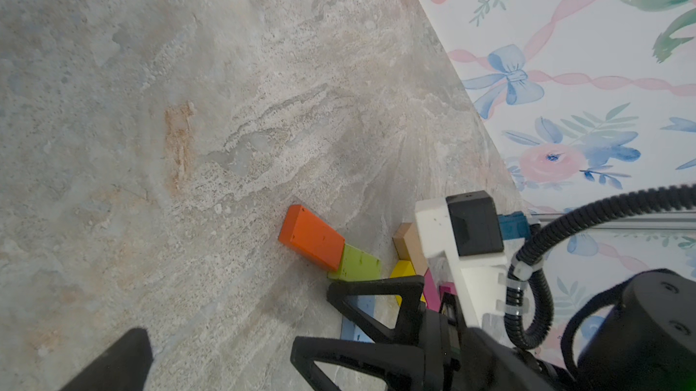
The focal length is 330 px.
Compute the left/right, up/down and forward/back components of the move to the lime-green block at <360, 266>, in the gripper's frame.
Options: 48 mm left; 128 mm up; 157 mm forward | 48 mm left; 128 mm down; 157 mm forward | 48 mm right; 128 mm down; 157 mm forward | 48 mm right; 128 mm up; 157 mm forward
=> 48 mm right; 128 mm down; 157 mm forward
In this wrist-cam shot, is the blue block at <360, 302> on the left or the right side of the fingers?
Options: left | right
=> right
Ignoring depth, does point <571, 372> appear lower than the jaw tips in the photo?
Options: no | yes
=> yes
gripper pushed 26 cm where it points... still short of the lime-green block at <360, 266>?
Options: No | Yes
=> No
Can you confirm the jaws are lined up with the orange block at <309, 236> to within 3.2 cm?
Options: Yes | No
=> No
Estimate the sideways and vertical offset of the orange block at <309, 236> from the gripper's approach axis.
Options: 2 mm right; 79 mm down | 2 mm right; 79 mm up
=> 2 mm right; 79 mm down
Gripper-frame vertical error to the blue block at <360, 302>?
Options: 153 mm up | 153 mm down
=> 153 mm down
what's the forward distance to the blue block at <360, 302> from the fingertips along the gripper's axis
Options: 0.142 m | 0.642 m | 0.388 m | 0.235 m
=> 0.142 m
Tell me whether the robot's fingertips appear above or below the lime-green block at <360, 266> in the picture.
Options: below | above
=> below
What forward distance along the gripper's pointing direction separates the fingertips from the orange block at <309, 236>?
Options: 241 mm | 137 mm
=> 137 mm
